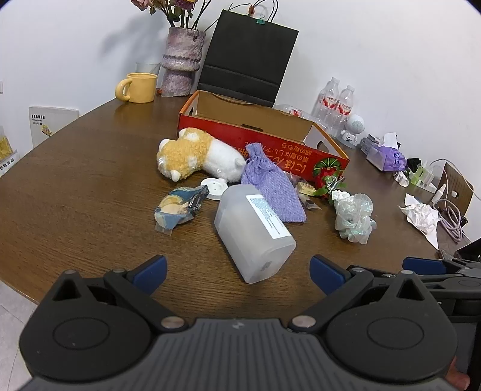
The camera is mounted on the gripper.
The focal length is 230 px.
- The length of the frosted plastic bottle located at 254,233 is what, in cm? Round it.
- 10 cm
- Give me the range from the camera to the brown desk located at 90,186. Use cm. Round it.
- 26 cm
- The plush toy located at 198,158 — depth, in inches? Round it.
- 12 in
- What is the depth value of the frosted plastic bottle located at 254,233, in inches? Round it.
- 8 in
